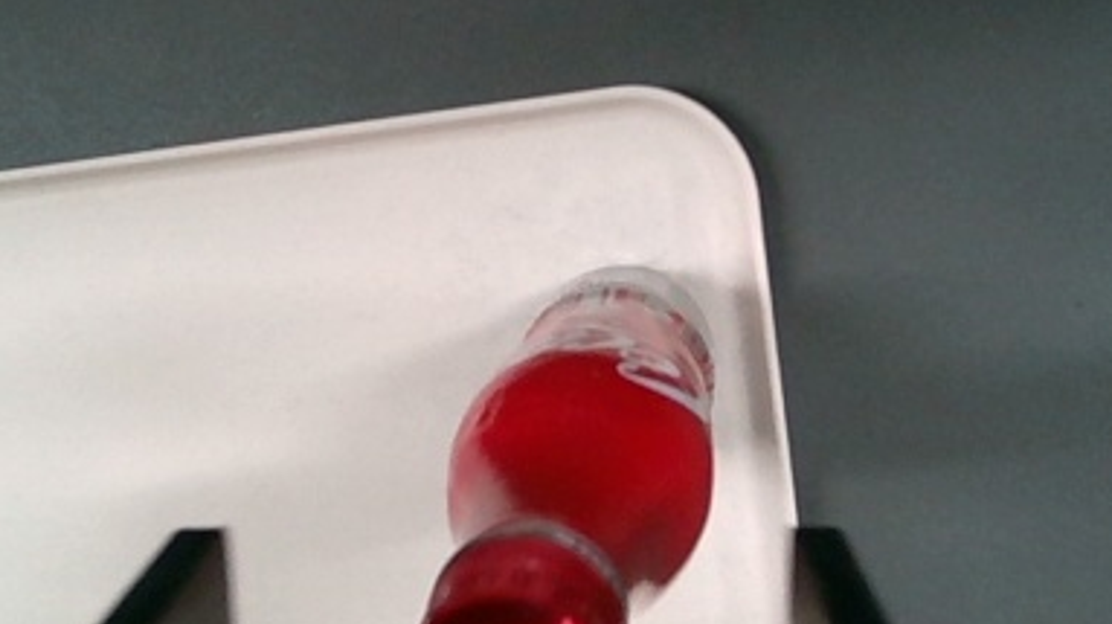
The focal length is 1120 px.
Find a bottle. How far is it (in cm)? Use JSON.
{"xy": [582, 462], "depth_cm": 20.5}
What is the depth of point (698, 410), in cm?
23.8
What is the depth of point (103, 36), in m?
0.335
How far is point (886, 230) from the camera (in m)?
0.318
